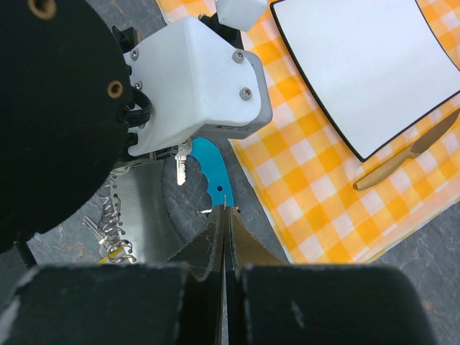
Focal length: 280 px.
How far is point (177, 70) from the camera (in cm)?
12.6
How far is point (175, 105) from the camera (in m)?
0.127
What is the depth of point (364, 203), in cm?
34.7
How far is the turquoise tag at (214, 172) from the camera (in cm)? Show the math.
Physical size ≈ 2.5 cm
Edge pixels: (205, 176), (226, 167)
Size in pixels = √((226 - 205)² + (176 - 167)²) = 23 px
Distance from the camera = focal length · physical size / size in pixels = 280 · 2.5 / 23 = 30.4 cm
